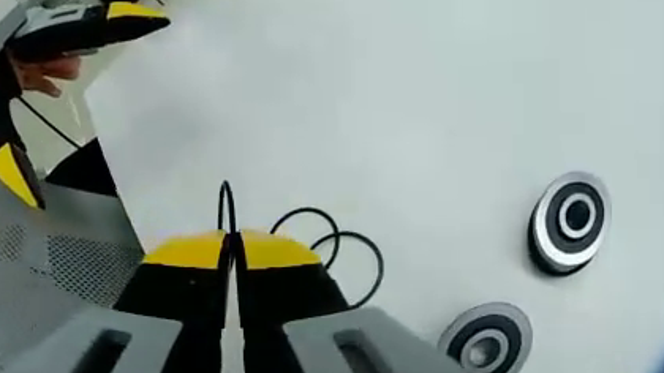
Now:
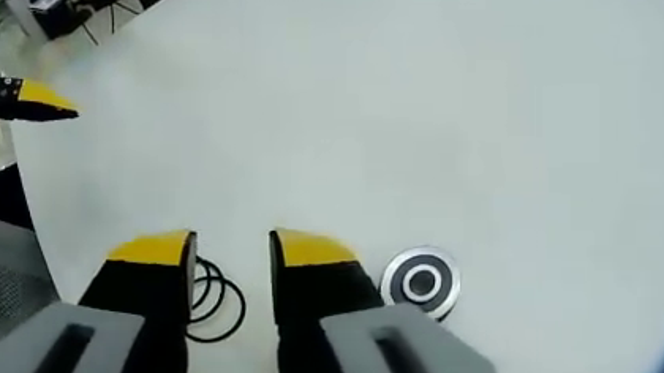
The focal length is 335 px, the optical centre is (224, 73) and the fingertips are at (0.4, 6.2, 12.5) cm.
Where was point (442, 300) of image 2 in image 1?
[597, 235]
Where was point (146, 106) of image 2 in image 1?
[230, 49]
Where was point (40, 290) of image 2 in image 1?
[129, 262]
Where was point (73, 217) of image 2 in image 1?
[162, 176]
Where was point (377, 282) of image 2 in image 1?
[526, 219]
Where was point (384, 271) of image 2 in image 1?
[540, 204]
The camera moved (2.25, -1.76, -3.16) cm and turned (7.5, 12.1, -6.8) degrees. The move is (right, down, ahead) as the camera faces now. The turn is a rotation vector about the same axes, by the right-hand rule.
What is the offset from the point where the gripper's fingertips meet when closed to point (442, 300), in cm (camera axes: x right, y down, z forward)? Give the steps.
Same point in image 1: (597, 235)
Lens distortion: too large to triangulate
Estimated depth ≈ 10.1 cm
Right of the camera ≈ 9.8 cm
Down from the camera ≈ 10.3 cm
Offset = (right, down, depth) - fingertips = (9.8, 10.3, 10.1) - (0.4, 6.2, 12.5) = (9.4, 4.1, -2.4) cm
Between the fingers? no
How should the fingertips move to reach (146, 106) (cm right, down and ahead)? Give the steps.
Same point in image 1: (230, 49)
Lens distortion: too large to triangulate
Estimated depth ≈ 35.6 cm
Right of the camera ≈ -8.5 cm
Down from the camera ≈ 3.6 cm
Offset = (right, down, depth) - fingertips = (-8.5, 3.6, 35.6) - (0.4, 6.2, 12.5) = (-8.9, -2.6, 23.1) cm
Between the fingers? no
